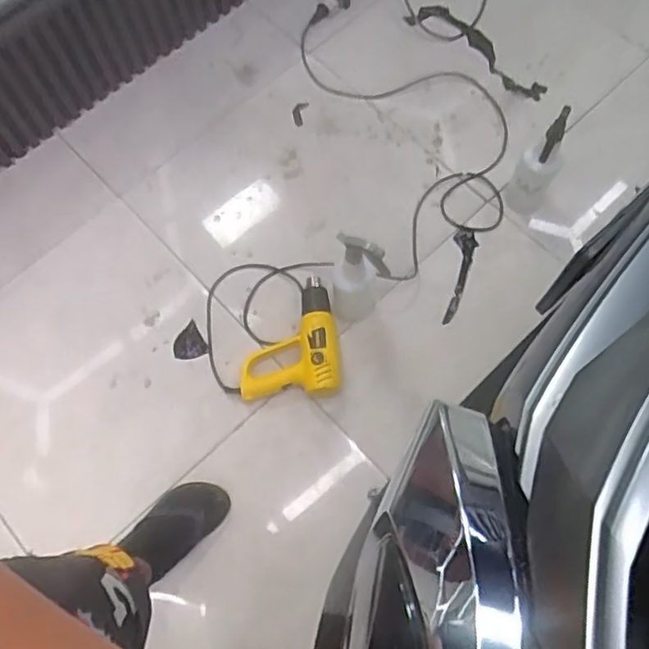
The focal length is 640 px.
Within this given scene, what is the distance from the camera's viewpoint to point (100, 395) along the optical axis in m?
1.383

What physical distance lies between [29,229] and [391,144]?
874mm

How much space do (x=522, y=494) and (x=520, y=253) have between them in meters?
1.104

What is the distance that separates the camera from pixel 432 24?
162.7 centimetres

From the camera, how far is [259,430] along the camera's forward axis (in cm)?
129.4

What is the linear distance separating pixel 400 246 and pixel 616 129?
2.046 ft

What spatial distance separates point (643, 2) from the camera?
1569 millimetres

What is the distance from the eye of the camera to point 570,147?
1476 millimetres

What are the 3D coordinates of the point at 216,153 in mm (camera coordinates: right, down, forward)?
(-265, -420, 1581)

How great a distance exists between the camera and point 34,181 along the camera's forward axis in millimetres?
1533

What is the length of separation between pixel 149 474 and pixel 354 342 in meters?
0.528

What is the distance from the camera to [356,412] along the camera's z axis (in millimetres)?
1397

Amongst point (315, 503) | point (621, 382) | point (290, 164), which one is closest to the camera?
point (621, 382)

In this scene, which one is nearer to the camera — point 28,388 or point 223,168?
point 28,388

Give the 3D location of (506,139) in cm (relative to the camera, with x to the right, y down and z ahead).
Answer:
(42.5, -43.0, 150.0)

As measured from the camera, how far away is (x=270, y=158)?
1.553 meters

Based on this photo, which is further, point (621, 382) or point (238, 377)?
point (238, 377)

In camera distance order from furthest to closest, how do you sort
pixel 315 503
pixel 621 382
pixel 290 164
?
pixel 290 164 > pixel 315 503 > pixel 621 382

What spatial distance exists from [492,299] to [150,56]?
99.9 cm

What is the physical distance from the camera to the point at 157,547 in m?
1.203

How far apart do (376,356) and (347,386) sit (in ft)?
0.289

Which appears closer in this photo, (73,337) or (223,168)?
(73,337)

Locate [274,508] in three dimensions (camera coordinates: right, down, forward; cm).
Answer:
(-10.2, 37.3, 130.5)
